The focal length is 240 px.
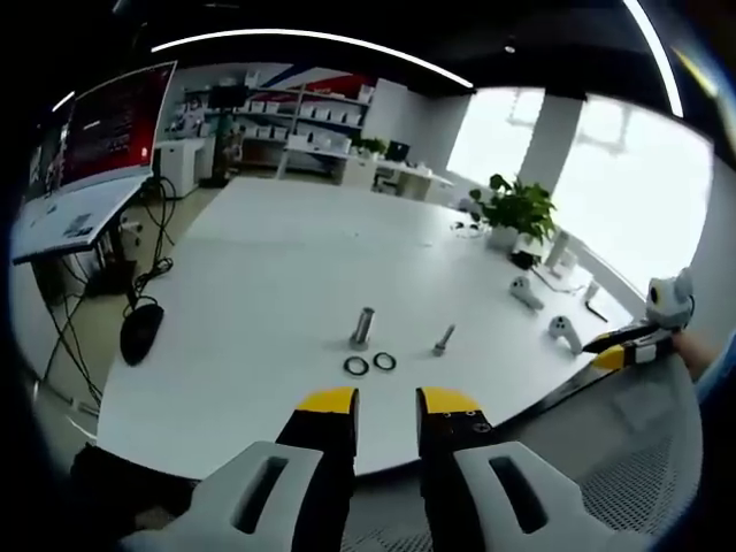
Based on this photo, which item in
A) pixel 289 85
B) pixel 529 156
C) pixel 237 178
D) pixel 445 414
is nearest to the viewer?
pixel 445 414

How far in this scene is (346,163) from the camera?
2.760 metres

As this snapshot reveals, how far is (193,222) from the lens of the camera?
20.19 inches

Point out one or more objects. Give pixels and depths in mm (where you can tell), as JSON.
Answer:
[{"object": "white table", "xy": [265, 288], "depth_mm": 403}, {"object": "thick upright stud", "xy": [362, 327], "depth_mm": 339}, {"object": "potted plant", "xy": [518, 213], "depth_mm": 894}, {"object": "black mouse", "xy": [140, 330]}, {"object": "thinner threaded stud", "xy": [443, 340], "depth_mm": 376}]

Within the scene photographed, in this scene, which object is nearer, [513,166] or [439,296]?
[439,296]

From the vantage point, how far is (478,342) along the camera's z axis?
439mm

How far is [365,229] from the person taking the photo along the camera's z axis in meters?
0.750

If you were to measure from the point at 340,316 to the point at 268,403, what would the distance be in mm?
194

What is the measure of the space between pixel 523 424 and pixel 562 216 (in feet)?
8.908

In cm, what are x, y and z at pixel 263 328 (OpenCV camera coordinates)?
(-18.1, 7.2, 33.2)

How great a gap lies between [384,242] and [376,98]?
532.5 centimetres

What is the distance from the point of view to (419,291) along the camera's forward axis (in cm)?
53.6

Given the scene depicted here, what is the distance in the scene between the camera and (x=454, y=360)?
38.3 centimetres

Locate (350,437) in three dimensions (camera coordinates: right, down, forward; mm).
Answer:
(-11, 54, 70)

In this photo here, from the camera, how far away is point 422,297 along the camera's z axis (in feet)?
1.702

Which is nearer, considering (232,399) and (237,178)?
(232,399)

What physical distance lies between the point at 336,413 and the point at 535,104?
13.009 feet

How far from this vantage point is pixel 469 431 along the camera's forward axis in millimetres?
70
